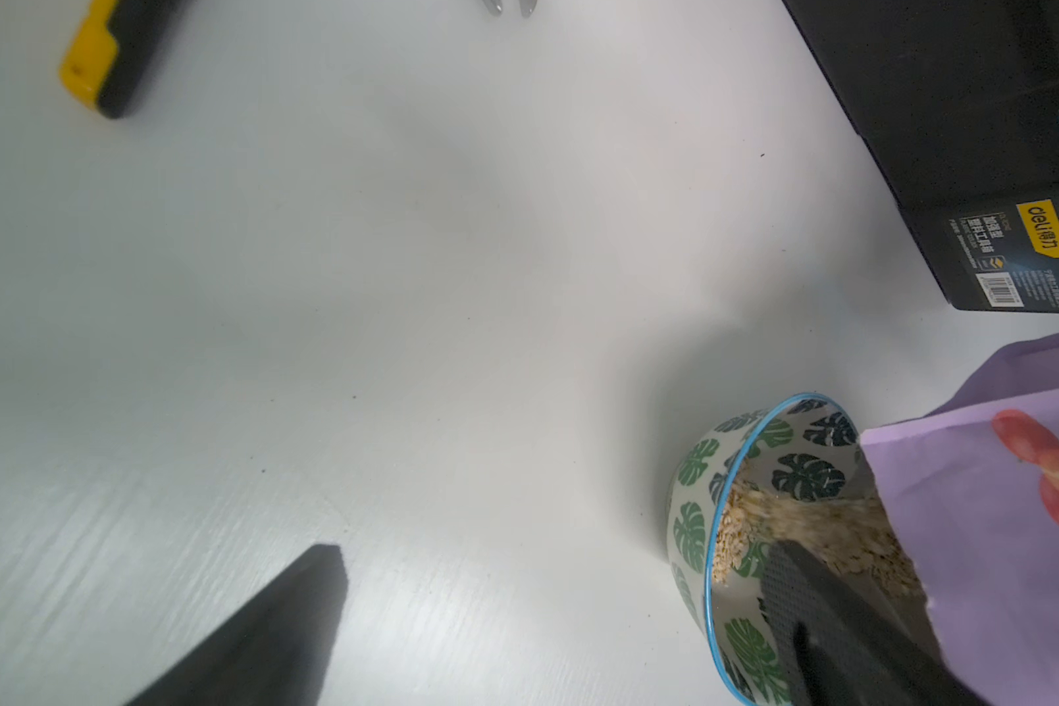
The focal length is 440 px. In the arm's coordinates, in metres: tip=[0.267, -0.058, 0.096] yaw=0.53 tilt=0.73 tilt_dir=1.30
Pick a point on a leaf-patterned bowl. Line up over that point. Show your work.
Leaf-patterned bowl: at (689, 519)
Spot straight below the gripper: (432, 457)
Offset right in the image ≈ 0.097 m
Offset up in the image ≈ -0.031 m
Image right, in the arm's axes = (cos(yaw), sin(yaw)) = (cos(0.53), sin(0.53)) = (0.863, 0.506)
Image up, in the arm's axes = (-sin(yaw), cos(yaw)) = (-0.506, 0.863)
Move = offset right × image right + offset up × image up = 0.097 × (0.863, 0.506) + (-0.031) × (-0.506, 0.863) = (0.099, 0.022) m
Target = tip + move = (0.267, -0.058) + (0.099, 0.022) = (0.366, -0.036) m
Length of the move = √(0.099² + 0.022²) = 0.101 m
Lined up already (within 0.02 m)? 0.101 ≥ 0.02, so no
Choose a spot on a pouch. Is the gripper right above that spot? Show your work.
Pouch: at (1049, 496)
Spot straight below the gripper: (432, 457)
Offset right in the image ≈ 0.154 m
Offset up in the image ≈ -0.004 m
Image right, in the arm's axes = (cos(yaw), sin(yaw)) = (cos(0.53), sin(0.53)) = (0.863, 0.506)
Image up, in the arm's axes = (-sin(yaw), cos(yaw)) = (-0.506, 0.863)
Move = offset right × image right + offset up × image up = 0.154 × (0.863, 0.506) + (-0.004) × (-0.506, 0.863) = (0.135, 0.074) m
Target = tip + move = (0.267, -0.058) + (0.135, 0.074) = (0.402, 0.016) m
Length of the move = √(0.135² + 0.074²) = 0.154 m
Lined up (within 0.02 m)? 0.154 ≥ 0.02, so no
